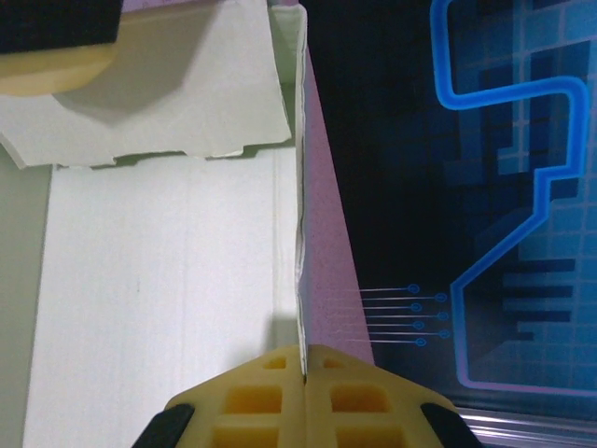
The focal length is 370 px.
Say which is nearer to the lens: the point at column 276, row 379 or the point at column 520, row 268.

The point at column 276, row 379

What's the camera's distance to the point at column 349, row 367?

About 77 mm

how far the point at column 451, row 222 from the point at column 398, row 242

About 79 mm

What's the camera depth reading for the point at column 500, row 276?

About 515 mm

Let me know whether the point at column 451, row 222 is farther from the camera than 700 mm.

No

